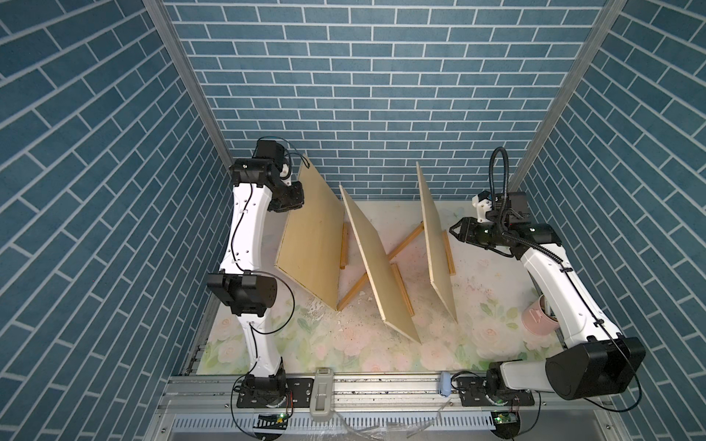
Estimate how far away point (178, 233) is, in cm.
80.7
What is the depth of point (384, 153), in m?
1.075
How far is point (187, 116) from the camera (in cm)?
85.9
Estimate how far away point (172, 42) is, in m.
0.761
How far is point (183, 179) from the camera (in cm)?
83.7
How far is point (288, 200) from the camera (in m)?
0.706
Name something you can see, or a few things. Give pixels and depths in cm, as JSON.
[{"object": "left wooden easel", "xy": [344, 258], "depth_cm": 96.7}, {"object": "middle wooden easel", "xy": [345, 259], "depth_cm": 96.3}]
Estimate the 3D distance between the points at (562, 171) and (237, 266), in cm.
102.9
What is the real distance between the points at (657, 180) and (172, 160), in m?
1.237
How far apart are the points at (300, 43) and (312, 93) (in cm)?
14.6
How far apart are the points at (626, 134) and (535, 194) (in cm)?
38.0
